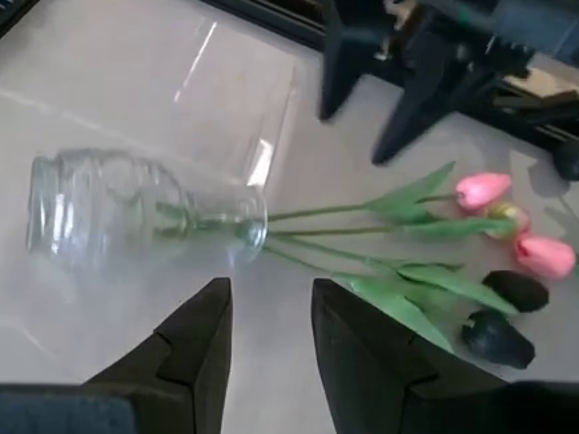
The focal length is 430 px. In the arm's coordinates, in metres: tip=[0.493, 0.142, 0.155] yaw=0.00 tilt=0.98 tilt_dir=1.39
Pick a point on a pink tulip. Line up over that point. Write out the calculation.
Pink tulip: at (546, 254)
Going straight down, the gripper lands at: (185, 421)
Offset right in the image ≈ 0.299 m
Offset up in the image ≈ 0.140 m
Image right, in the arm's axes = (cos(yaw), sin(yaw)) = (cos(0.00), sin(0.00)) = (1.000, 0.000)
Image up, in the arm's axes = (-sin(yaw), cos(yaw)) = (0.000, 1.000)
Move = offset right * image right + offset up * image up = 0.299 * (1.000, 0.000) + 0.140 * (0.000, 1.000) = (0.299, 0.140) m
New position = tip + move = (0.493, 0.142) + (0.299, 0.140) = (0.792, 0.282) m
Length of the move = sqrt(0.299^2 + 0.140^2) = 0.330 m
Lined up to begin with (within 0.02 m)? 0.330 >= 0.02, so no
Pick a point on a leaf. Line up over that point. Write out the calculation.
Leaf: at (430, 274)
Going straight down, the gripper lands at: (185, 421)
Offset right in the image ≈ 0.183 m
Offset up in the image ≈ 0.111 m
Image right, in the arm's axes = (cos(yaw), sin(yaw)) = (cos(0.00), sin(0.00)) = (1.000, 0.000)
Image up, in the arm's axes = (-sin(yaw), cos(yaw)) = (0.000, 1.000)
Move = offset right * image right + offset up * image up = 0.183 * (1.000, 0.000) + 0.111 * (0.000, 1.000) = (0.183, 0.111) m
New position = tip + move = (0.493, 0.142) + (0.183, 0.111) = (0.676, 0.253) m
Length of the move = sqrt(0.183^2 + 0.111^2) = 0.214 m
Lined up to begin with (within 0.02 m)? 0.214 >= 0.02, so no
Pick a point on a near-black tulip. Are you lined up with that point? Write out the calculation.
Near-black tulip: at (495, 342)
Going straight down, the gripper lands at: (185, 421)
Offset right in the image ≈ 0.214 m
Offset up in the image ≈ 0.056 m
Image right, in the arm's axes = (cos(yaw), sin(yaw)) = (cos(0.00), sin(0.00)) = (1.000, 0.000)
Image up, in the arm's axes = (-sin(yaw), cos(yaw)) = (0.000, 1.000)
Move = offset right * image right + offset up * image up = 0.214 * (1.000, 0.000) + 0.056 * (0.000, 1.000) = (0.214, 0.056) m
New position = tip + move = (0.493, 0.142) + (0.214, 0.056) = (0.707, 0.198) m
Length of the move = sqrt(0.214^2 + 0.056^2) = 0.221 m
Lined up (within 0.02 m)? 0.221 >= 0.02, so no
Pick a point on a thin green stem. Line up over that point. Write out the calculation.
Thin green stem: at (333, 209)
Going straight down, the gripper lands at: (185, 421)
Offset right in the image ≈ 0.110 m
Offset up in the image ≈ 0.163 m
Image right, in the arm's axes = (cos(yaw), sin(yaw)) = (cos(0.00), sin(0.00)) = (1.000, 0.000)
Image up, in the arm's axes = (-sin(yaw), cos(yaw)) = (0.000, 1.000)
Move = offset right * image right + offset up * image up = 0.110 * (1.000, 0.000) + 0.163 * (0.000, 1.000) = (0.110, 0.163) m
New position = tip + move = (0.493, 0.142) + (0.110, 0.163) = (0.603, 0.305) m
Length of the move = sqrt(0.110^2 + 0.163^2) = 0.197 m
Lined up to begin with (within 0.02 m)? 0.197 >= 0.02, so no
